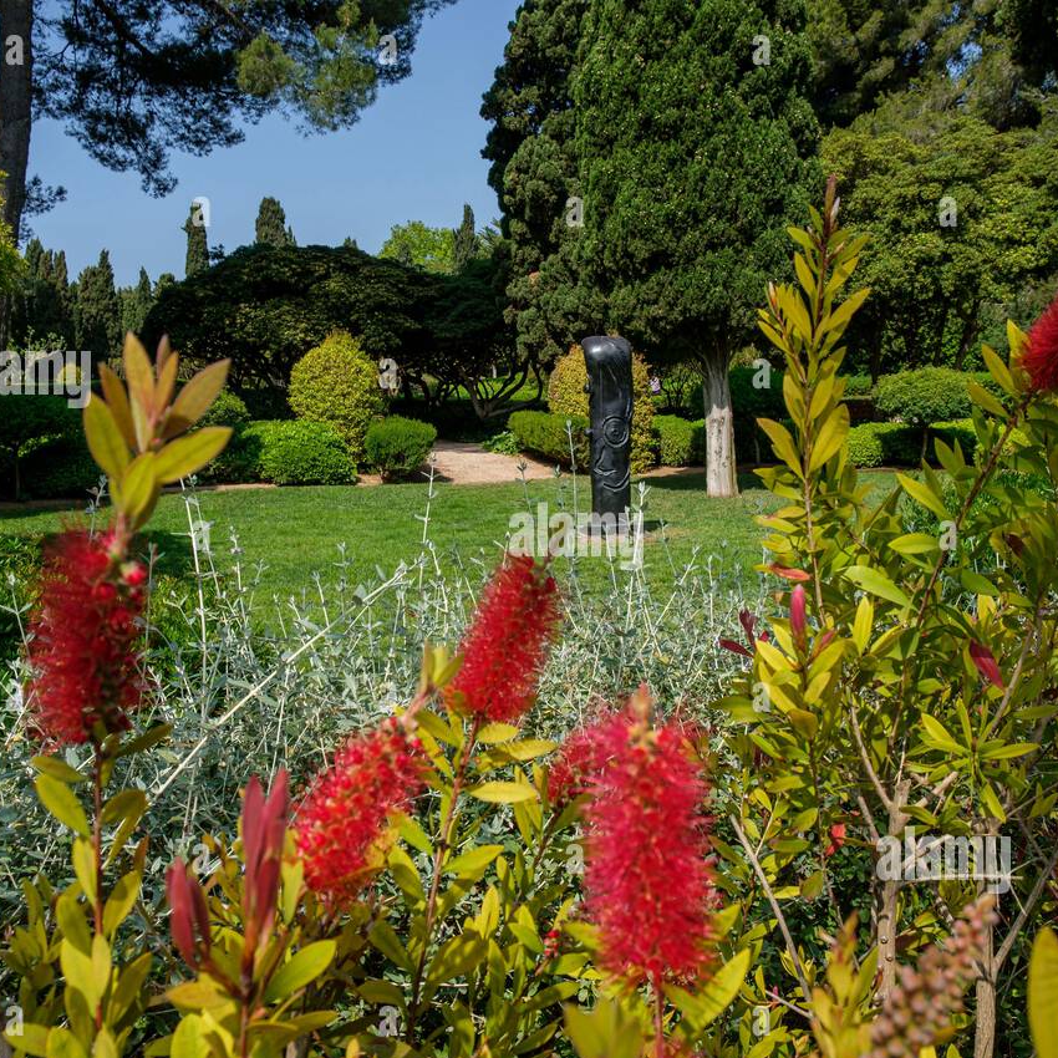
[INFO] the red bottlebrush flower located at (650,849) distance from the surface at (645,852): 2 millimetres.
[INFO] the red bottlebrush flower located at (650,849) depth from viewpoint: 388 millimetres.
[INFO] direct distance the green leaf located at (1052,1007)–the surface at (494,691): 207 millimetres.
